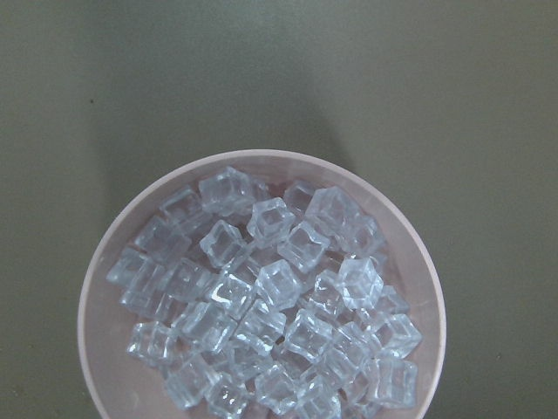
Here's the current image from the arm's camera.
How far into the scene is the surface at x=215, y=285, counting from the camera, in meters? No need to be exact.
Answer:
0.26 m
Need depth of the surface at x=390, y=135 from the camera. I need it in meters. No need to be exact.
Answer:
0.31 m
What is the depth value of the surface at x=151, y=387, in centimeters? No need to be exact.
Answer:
26 cm
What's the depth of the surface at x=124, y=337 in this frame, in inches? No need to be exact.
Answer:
10 in
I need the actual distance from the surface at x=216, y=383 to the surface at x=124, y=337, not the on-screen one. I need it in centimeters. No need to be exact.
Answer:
7 cm
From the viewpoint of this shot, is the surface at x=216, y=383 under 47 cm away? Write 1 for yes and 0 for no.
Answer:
1
